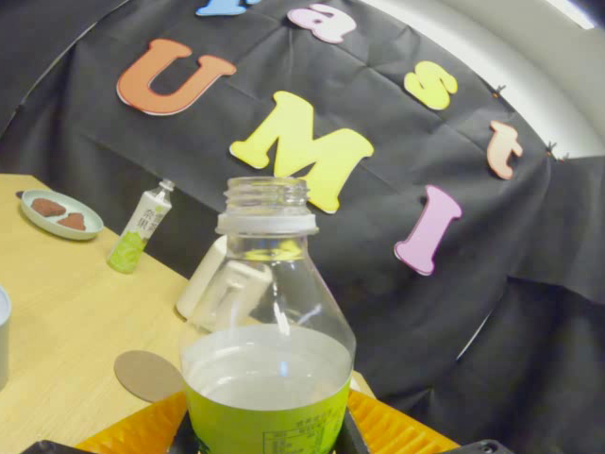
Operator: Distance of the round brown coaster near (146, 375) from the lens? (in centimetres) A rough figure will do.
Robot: 29 cm
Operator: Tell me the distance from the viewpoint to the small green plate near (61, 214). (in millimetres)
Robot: 541 mm
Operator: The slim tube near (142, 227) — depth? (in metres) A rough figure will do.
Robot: 0.51 m
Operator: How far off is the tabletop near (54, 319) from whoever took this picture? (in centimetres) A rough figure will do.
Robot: 27 cm
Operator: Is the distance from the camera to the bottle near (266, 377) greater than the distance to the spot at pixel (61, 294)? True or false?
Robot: false
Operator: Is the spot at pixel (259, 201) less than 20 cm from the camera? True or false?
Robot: true
